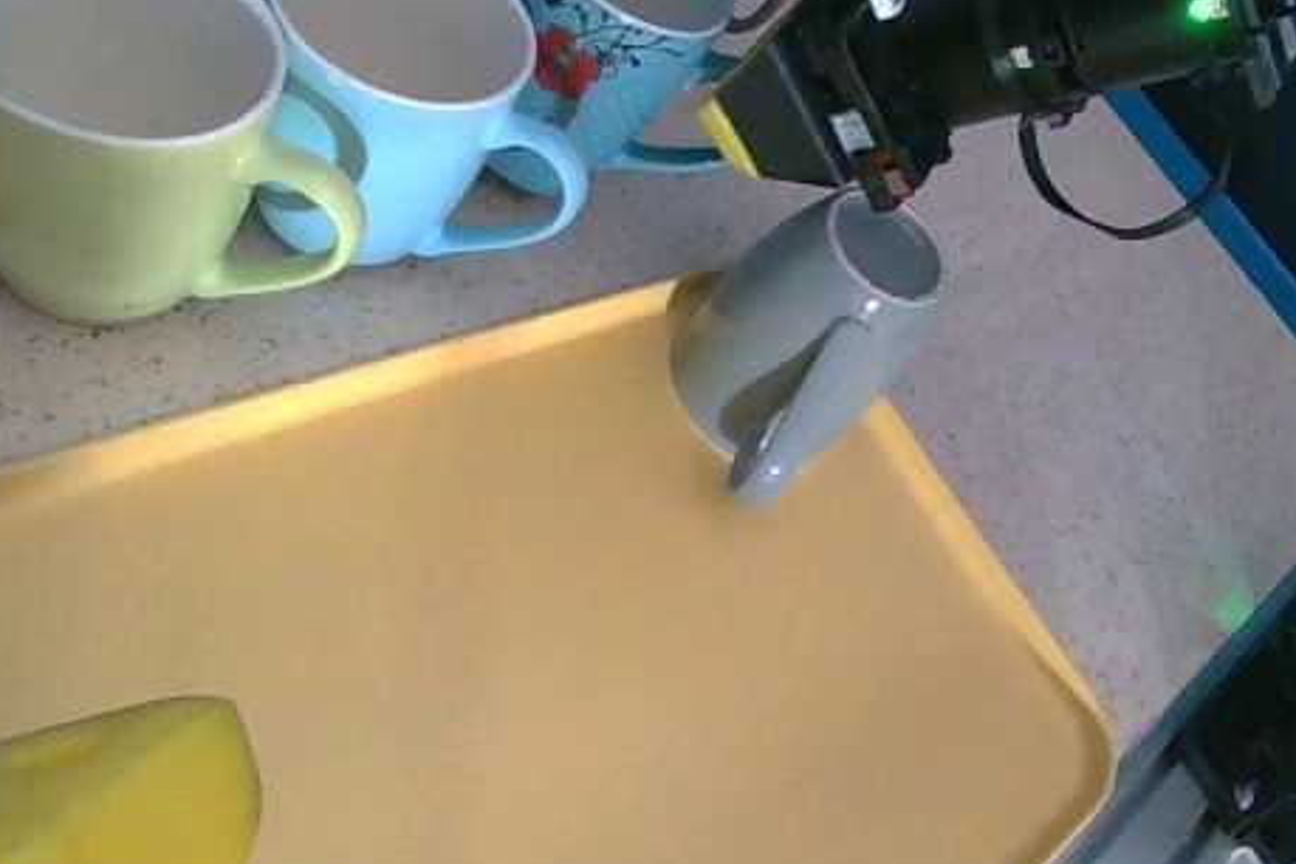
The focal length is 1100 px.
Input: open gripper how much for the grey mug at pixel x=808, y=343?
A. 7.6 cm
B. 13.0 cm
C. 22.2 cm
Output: A.
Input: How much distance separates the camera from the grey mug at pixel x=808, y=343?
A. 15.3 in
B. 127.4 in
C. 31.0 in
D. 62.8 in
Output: A.
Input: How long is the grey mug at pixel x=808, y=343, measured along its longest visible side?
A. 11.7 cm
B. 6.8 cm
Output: A.
